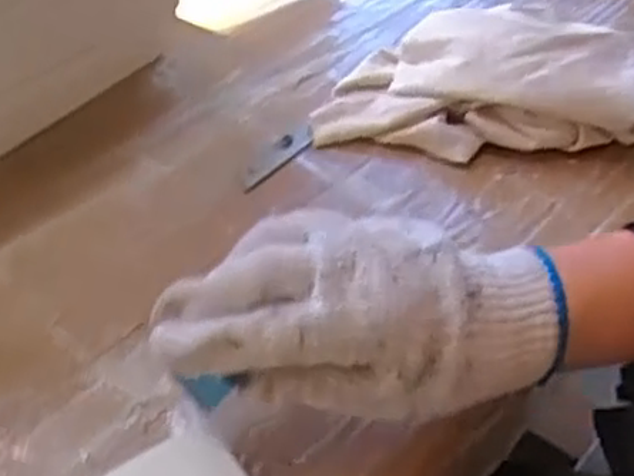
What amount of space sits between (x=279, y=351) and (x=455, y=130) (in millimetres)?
256

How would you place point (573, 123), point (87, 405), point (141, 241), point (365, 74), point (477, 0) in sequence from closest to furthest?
point (87, 405) < point (141, 241) < point (573, 123) < point (365, 74) < point (477, 0)

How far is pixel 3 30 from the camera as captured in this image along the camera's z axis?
0.52m

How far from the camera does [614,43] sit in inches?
22.81

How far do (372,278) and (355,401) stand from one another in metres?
0.05

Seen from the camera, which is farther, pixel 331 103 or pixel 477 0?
pixel 477 0

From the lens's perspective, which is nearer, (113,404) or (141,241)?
(113,404)

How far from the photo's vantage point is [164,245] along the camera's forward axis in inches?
19.80

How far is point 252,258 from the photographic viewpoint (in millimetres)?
374

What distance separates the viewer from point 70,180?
0.55 metres

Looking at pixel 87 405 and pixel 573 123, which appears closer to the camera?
pixel 87 405

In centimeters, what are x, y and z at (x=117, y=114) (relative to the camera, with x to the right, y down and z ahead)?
(-12.8, -7.9, 58.8)

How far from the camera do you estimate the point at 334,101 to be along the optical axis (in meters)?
0.60

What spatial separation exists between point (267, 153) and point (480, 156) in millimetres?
130

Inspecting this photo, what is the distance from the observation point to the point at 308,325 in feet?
1.17

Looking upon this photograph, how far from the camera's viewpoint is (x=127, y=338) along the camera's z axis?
0.46 metres

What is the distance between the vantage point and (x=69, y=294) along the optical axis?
480 millimetres

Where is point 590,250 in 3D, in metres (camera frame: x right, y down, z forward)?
(0.114, 0.004, 0.401)

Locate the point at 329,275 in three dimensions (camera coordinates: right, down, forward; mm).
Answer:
(5, 14, 360)

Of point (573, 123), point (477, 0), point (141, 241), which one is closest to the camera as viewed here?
point (141, 241)

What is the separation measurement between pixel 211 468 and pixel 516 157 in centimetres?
28.2

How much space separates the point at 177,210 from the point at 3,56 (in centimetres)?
13.9

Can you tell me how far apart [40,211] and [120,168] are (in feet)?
0.18
